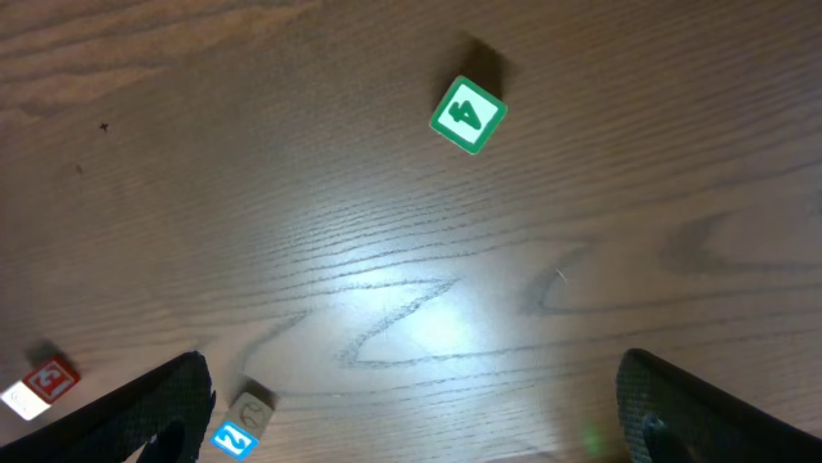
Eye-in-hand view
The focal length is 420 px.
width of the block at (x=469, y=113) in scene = 3.0 cm
